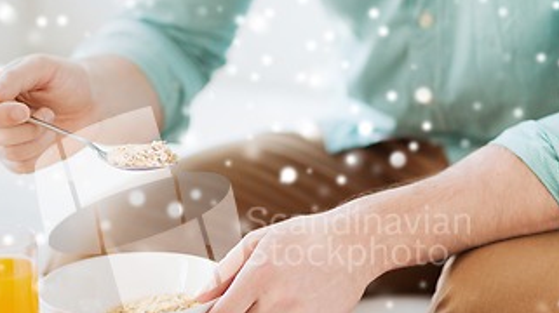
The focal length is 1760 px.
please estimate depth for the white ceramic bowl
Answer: Approximately 148 cm
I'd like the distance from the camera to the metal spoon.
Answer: Approximately 153 cm
